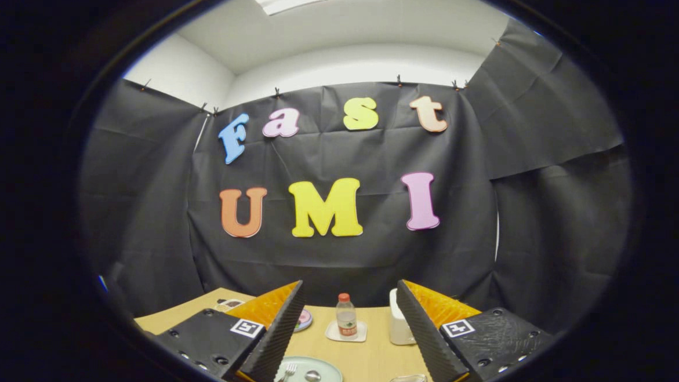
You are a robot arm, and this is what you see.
Is point x=258, y=122 in front of point x=263, y=262, as seen from the camera? (yes/no)

No.

Would you say point x=349, y=127 sits under 440mm away from the camera? (yes/no)

No.

Estimate how far from the lens point x=453, y=74 is. I need it in mm.

964mm.

I'd like the distance from the camera to point x=431, y=106. I need it in mm.

918mm.

In this picture, how far from the camera is point x=319, y=69? I need it in mm.

1229mm.

Point x=414, y=213 is how far from the camera? I need it in mm.

797mm.

